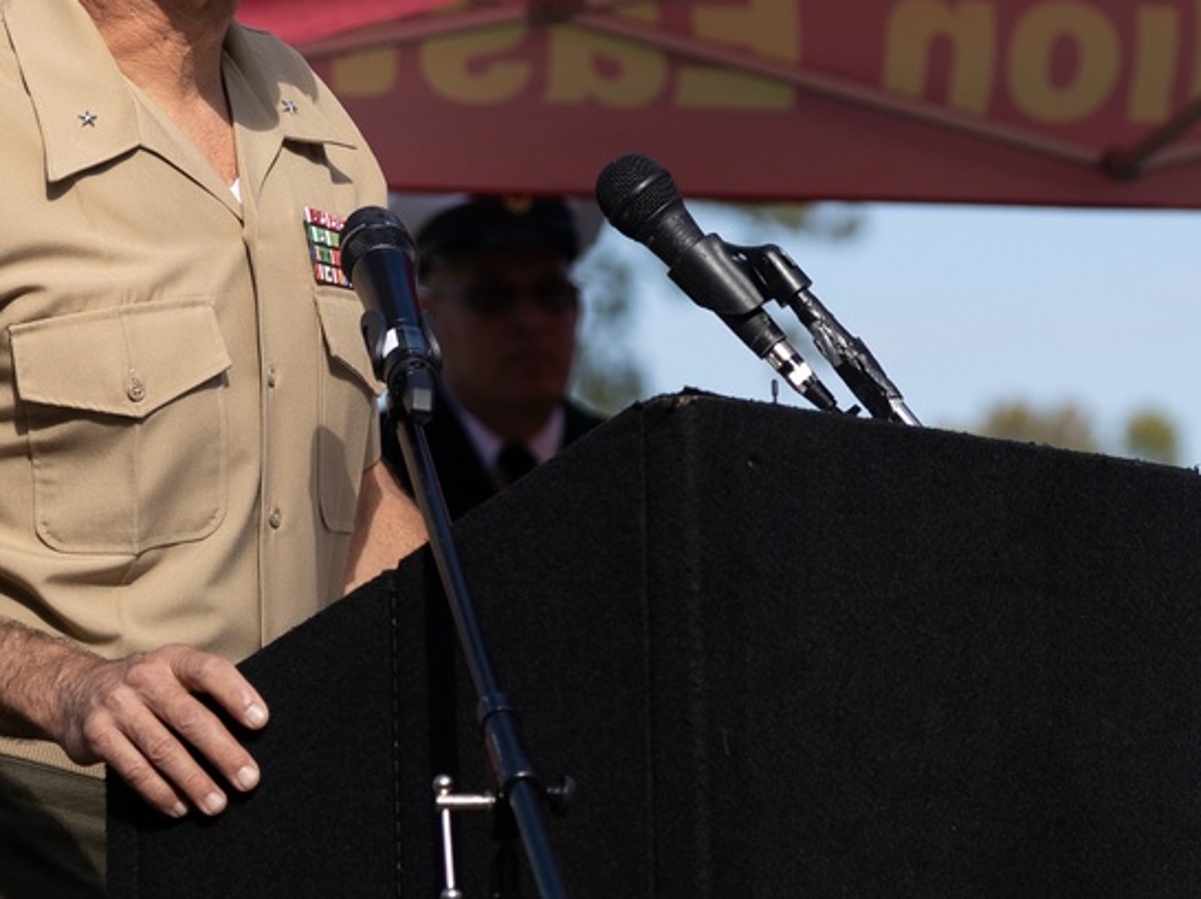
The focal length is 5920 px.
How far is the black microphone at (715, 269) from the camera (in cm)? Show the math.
Edge pixels: (601, 171), (840, 410)
Actual size parallel to the image plane ≈ 26.9 cm
Apparent size = √((840 - 601)² + (410 - 171)²) = 338 px
Depth = focal length × actual size / apparent size = 5920 × 26.9 / 338 = 471.1 cm
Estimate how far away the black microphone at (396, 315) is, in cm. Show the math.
Edge pixels: (364, 207), (421, 425)
Actual size parallel to the image plane ≈ 16.9 cm
Apparent size = √((421 - 364)² + (425 - 207)²) = 225 px
Depth = focal length × actual size / apparent size = 5920 × 16.9 / 225 = 444.7 cm
